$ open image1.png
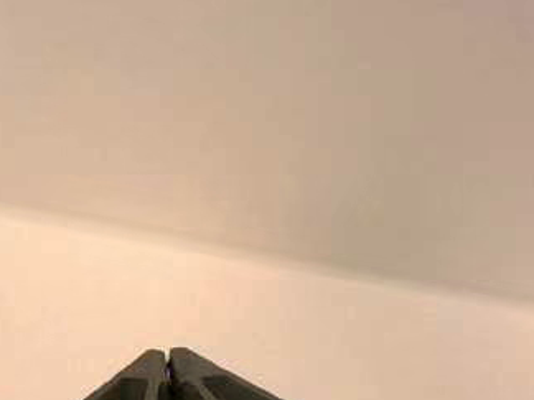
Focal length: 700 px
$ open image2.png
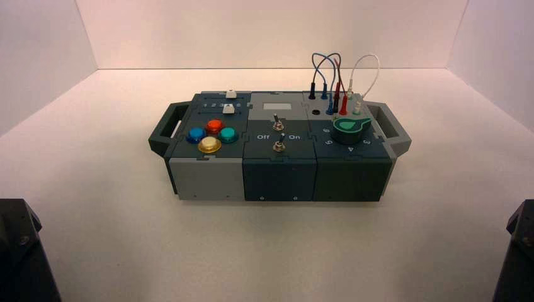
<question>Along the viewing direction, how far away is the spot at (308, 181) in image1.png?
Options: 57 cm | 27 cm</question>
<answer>57 cm</answer>
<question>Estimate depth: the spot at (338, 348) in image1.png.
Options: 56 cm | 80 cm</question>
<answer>56 cm</answer>
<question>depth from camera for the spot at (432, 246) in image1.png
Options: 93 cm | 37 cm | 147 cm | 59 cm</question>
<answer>59 cm</answer>
